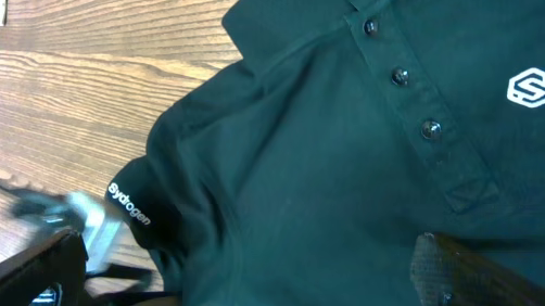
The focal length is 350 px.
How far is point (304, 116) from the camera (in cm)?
23.9
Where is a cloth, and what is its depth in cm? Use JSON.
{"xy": [395, 125], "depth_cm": 21.1}
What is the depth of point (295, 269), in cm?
24.6
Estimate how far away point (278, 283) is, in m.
0.253
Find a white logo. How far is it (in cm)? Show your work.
Position in the image: (532, 88)
Opposite edges: (531, 108), (535, 69)
Apparent size = √((535 − 531)² + (108 − 69)²) = 39 px
Real size ≈ 2.0 cm
Distance from the camera = focal length × real size / apparent size = 350 × 2.0 / 39 = 17.9 cm
